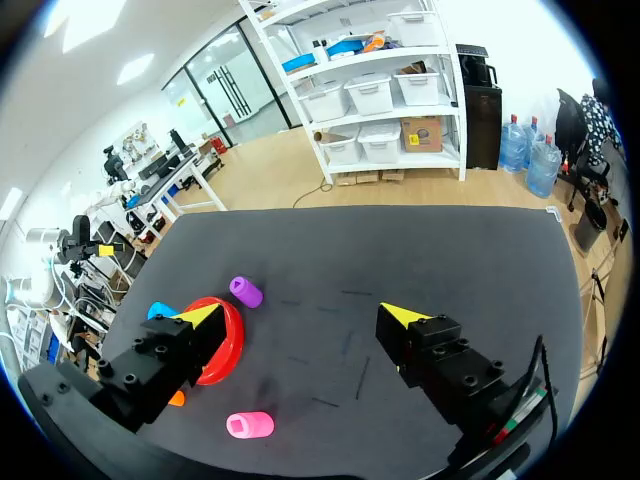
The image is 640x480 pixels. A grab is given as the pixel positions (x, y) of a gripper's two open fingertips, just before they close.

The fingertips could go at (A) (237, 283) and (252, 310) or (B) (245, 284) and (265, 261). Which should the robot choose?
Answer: A

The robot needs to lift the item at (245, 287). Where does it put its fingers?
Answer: [[238, 306], [258, 281]]

